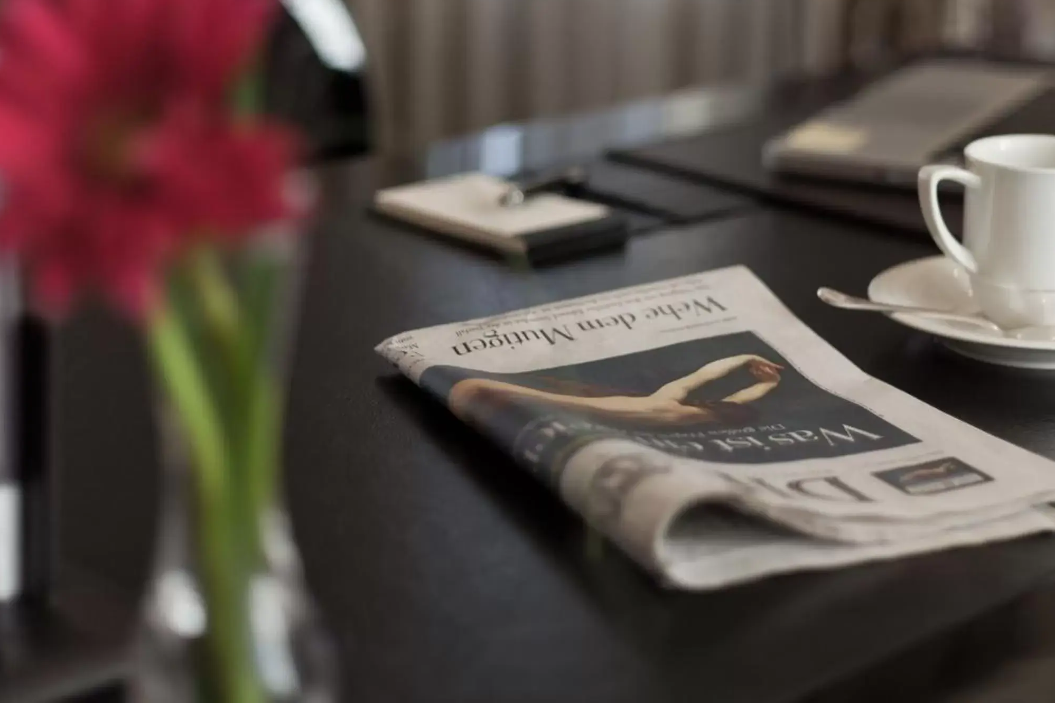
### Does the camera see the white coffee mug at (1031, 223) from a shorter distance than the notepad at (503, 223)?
Yes

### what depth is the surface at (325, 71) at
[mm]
1814mm

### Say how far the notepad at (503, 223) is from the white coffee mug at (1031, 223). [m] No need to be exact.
0.32m

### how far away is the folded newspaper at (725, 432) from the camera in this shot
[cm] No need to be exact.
116cm

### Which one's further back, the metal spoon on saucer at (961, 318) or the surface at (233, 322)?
The metal spoon on saucer at (961, 318)

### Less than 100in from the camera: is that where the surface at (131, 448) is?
Yes

